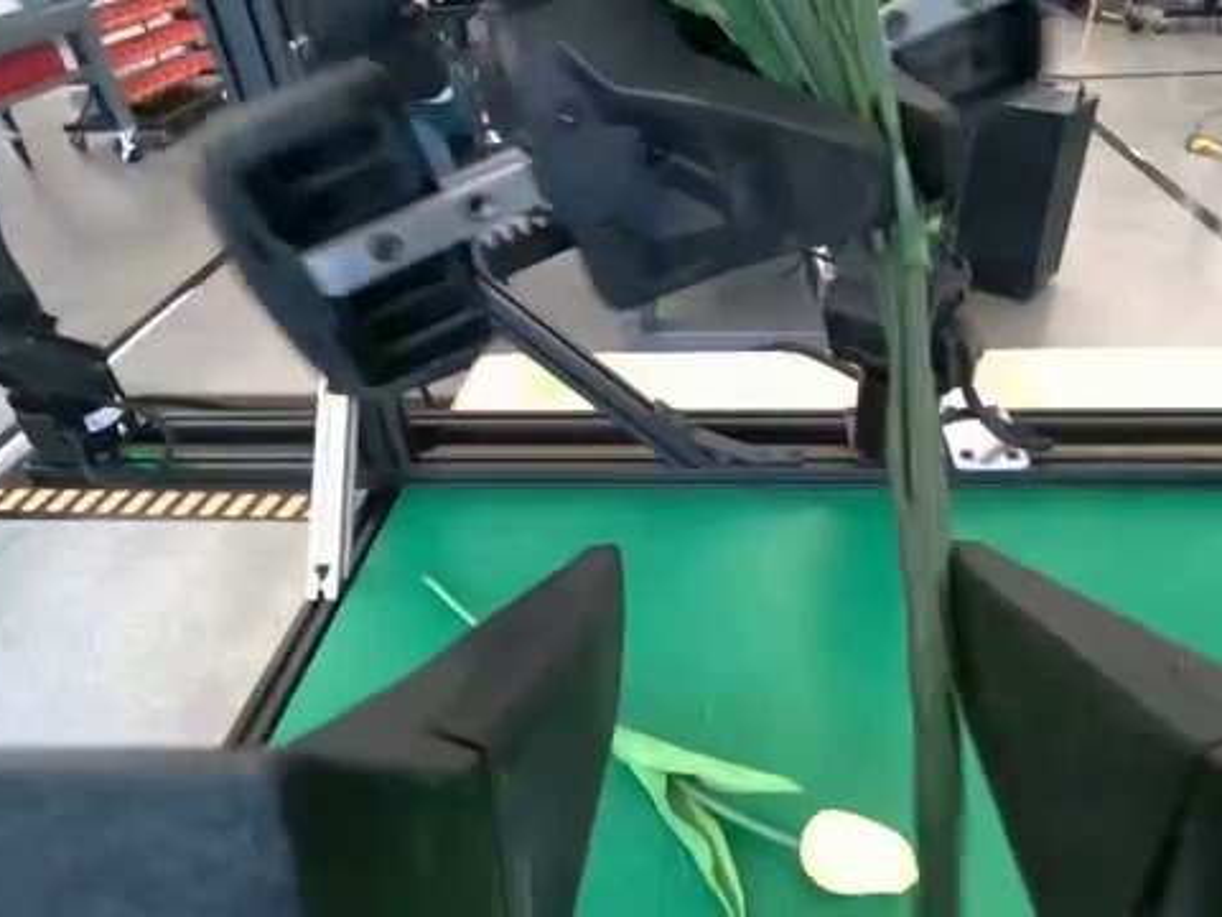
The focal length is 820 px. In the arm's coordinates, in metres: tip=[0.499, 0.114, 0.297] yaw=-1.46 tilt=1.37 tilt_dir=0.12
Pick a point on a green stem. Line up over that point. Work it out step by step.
Green stem: pixel (709, 801)
Going straight down, the gripper lands: below the picture
Error right in the picture ≈ -0.020 m
Error up in the picture ≈ 0.159 m
Picture right, in the arm's axes = (cos(yaw), sin(yaw)) = (cos(-1.46), sin(-1.46)) = (0.111, -0.994)
Picture up, in the arm's axes = (-sin(yaw), cos(yaw)) = (0.994, 0.111)
Move = error right * picture right + error up * picture up = -0.020 * (0.111, -0.994) + 0.159 * (0.994, 0.111) = (0.156, 0.038) m
Target = tip + move = (0.499, 0.114) + (0.156, 0.038) = (0.655, 0.152) m
Length of the move = sqrt(0.156^2 + 0.038^2) = 0.161 m
Lined up before moving (within 0.02 m)? 0.161 >= 0.02, so no
